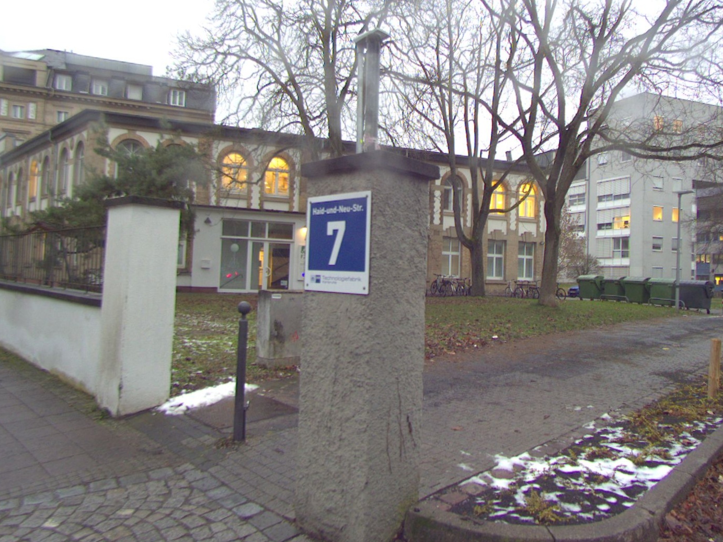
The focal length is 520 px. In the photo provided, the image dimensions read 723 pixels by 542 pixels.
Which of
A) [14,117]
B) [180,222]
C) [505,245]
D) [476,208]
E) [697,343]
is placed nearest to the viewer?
[180,222]

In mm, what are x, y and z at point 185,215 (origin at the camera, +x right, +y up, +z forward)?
(-1627, 497, 4879)

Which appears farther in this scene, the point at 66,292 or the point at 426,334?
the point at 426,334

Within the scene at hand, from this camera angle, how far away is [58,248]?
22.7ft

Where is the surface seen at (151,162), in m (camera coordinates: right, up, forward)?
(-7.39, 3.70, 18.49)

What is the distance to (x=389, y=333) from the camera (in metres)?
9.80

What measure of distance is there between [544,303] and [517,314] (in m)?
2.25

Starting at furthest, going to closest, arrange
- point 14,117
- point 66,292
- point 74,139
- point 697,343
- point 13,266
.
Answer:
point 14,117 > point 74,139 > point 697,343 > point 13,266 > point 66,292

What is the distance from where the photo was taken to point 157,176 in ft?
55.8

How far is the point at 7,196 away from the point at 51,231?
112 feet

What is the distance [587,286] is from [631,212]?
30.9 metres

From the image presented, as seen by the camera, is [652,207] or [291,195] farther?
[652,207]

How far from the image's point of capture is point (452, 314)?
1361 centimetres

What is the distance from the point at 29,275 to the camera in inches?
308

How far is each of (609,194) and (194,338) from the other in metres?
57.1

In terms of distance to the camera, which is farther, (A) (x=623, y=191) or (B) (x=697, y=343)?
(A) (x=623, y=191)

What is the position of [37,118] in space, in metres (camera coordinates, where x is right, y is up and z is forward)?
(-28.66, 13.03, 46.72)

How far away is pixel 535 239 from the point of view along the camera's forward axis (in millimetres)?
30710

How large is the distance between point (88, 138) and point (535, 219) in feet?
78.8

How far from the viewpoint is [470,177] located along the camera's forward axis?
29.4 m

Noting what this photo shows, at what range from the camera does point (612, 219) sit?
2180 inches

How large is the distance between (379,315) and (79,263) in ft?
25.1

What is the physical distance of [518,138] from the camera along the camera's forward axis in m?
13.0
